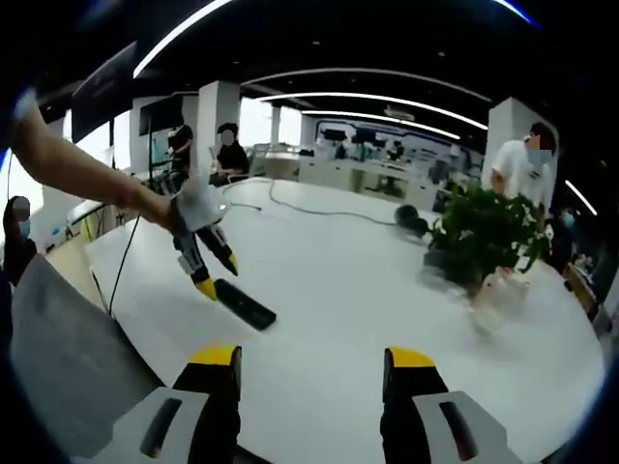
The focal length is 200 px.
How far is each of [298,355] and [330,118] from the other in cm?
526.2

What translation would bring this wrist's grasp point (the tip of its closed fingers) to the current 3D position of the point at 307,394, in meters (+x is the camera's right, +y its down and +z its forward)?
(-0.015, 0.131, 0.084)

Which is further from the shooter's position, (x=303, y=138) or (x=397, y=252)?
(x=303, y=138)

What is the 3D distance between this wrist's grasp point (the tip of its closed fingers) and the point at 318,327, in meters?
0.202

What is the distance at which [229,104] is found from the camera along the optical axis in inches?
106.10

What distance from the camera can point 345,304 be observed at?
365 mm

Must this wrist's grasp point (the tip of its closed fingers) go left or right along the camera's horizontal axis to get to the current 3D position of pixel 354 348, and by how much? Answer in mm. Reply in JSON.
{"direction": "right", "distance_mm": 57}

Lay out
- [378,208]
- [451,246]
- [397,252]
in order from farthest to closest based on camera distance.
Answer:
[378,208], [397,252], [451,246]

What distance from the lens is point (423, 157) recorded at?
363.9cm

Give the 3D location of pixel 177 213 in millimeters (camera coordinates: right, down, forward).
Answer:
(-191, -51, 248)

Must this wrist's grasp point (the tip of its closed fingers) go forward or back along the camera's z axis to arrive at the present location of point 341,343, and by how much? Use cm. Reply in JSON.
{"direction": "forward", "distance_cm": 16.1}

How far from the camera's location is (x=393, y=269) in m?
0.478

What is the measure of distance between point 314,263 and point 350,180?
227.3 cm

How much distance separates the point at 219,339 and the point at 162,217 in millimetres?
207

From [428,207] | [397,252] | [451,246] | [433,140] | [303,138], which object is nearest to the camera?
[451,246]

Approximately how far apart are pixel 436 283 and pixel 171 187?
7.787ft

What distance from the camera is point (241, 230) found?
591 millimetres

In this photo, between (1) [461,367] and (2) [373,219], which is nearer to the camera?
(1) [461,367]

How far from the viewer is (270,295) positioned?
14.56 inches

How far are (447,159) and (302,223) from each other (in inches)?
177.84

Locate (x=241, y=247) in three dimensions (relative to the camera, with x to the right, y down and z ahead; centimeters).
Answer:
(-17.7, 0.0, 50.9)

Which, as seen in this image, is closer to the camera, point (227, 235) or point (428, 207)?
point (227, 235)

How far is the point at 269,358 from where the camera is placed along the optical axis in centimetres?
25.6

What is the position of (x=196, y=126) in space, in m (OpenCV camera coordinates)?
(-1.961, -2.124, 2.693)

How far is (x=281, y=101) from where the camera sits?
4.086 m

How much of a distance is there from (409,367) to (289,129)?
17.627ft

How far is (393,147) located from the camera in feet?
12.939
